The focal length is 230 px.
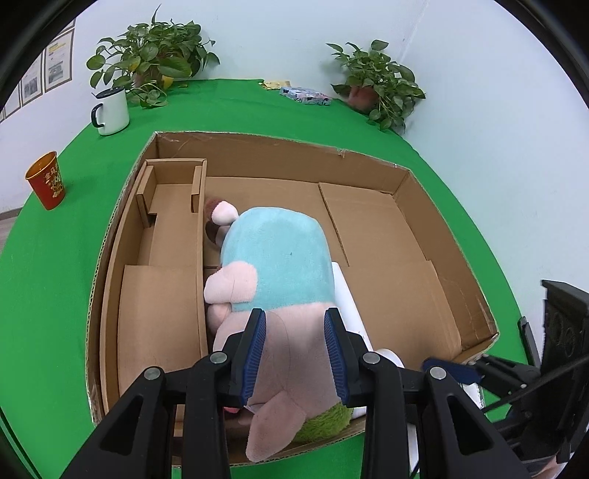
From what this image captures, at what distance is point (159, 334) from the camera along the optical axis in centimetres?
14.9

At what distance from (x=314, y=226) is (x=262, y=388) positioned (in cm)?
13.5

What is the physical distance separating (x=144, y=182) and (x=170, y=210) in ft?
0.156

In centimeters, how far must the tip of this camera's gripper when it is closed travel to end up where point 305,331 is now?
1.7

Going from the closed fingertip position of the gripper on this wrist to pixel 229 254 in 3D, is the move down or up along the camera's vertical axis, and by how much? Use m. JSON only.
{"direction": "up", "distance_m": 0.036}

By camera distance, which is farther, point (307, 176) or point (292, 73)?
point (292, 73)

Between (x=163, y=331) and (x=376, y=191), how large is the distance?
0.449 metres

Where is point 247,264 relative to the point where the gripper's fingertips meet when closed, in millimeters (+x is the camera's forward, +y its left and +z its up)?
(28, 34, 29)

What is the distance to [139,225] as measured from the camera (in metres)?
0.213

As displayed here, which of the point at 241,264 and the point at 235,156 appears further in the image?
the point at 235,156

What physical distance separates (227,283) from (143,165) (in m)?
0.199

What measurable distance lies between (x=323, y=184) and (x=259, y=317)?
0.342 meters

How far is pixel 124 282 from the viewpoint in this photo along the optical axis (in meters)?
0.161

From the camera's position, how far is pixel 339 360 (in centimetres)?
8.1

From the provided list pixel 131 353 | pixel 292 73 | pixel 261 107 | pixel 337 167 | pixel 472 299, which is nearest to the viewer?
pixel 131 353

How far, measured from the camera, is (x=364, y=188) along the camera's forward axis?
0.434m

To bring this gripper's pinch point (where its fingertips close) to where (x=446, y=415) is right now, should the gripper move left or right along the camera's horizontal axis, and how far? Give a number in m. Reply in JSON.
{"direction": "right", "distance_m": 0.046}

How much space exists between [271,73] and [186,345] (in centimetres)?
116.5

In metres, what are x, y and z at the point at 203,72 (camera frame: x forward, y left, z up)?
(0.723, 0.425, 0.855)

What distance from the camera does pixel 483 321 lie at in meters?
0.250

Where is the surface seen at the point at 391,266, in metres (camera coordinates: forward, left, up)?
(0.336, -0.154, -0.017)

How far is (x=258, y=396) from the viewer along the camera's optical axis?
0.389 ft

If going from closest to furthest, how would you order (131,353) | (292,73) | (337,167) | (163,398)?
(163,398)
(131,353)
(337,167)
(292,73)

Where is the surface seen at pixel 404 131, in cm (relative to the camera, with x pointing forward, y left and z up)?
(87.0, -52.2, 59.4)

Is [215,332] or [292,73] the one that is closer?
[215,332]

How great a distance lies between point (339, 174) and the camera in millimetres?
397

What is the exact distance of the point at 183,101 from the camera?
1.809ft
